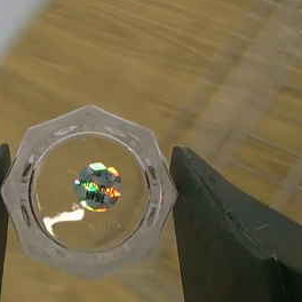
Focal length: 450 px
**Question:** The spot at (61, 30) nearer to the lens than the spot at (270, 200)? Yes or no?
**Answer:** No

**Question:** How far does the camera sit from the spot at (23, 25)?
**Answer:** Around 62.5 cm

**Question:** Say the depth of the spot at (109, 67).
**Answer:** Around 59.8 cm

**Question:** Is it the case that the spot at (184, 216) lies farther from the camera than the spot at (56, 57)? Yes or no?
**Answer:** No

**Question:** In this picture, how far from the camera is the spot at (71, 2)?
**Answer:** Around 65.8 cm

